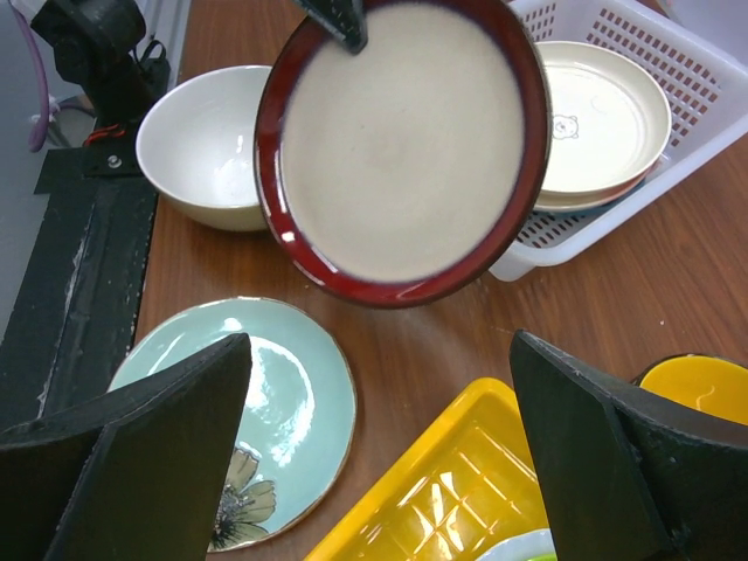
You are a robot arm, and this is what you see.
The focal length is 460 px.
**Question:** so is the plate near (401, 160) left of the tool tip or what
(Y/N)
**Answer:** N

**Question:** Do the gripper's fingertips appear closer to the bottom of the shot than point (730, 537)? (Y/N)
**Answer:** N

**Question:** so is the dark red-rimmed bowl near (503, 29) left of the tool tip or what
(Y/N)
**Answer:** N

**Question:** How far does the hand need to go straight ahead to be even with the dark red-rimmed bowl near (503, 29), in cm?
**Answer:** 18.4

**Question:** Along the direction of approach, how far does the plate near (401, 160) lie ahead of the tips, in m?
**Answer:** 0.169

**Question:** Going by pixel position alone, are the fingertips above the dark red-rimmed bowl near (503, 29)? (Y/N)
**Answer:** N

